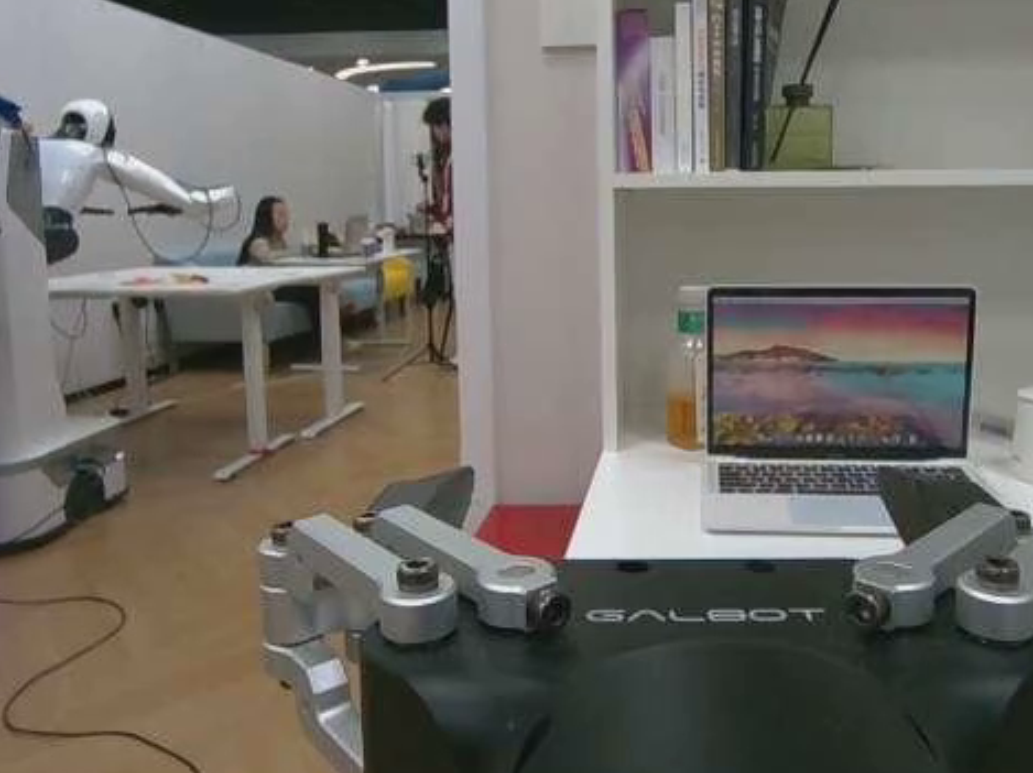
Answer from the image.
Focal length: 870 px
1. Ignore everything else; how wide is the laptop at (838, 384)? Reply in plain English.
roughly 29.8 centimetres
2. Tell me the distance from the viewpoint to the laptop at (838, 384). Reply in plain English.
Its depth is about 100.0 centimetres.
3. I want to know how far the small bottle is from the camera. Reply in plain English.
Somewhere near 108.8 centimetres.
